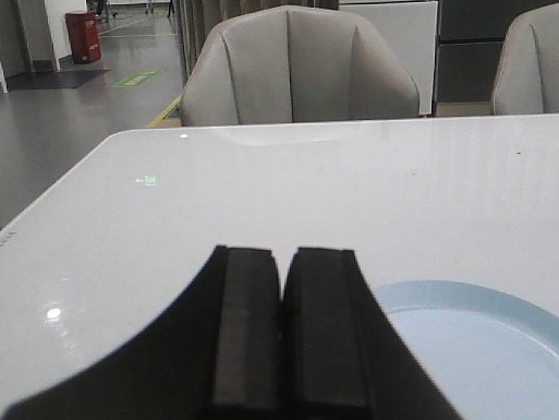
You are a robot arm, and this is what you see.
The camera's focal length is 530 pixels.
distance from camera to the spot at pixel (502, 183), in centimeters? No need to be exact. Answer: 64 centimeters.
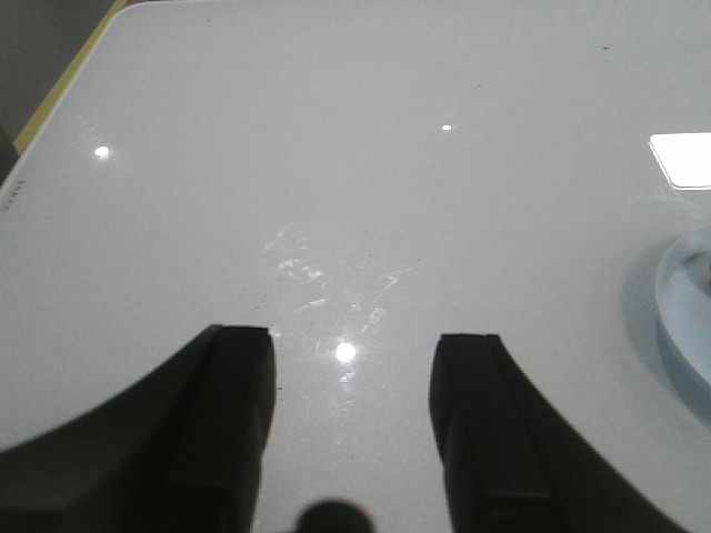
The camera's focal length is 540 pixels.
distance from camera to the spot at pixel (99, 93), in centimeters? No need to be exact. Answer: 63 centimeters.
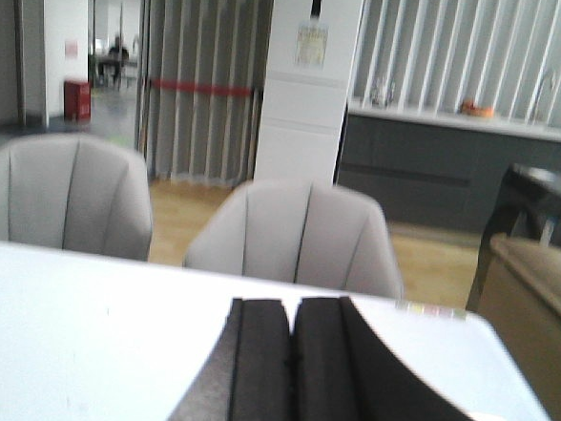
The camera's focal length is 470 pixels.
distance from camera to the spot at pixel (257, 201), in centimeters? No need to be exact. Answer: 111 centimeters.
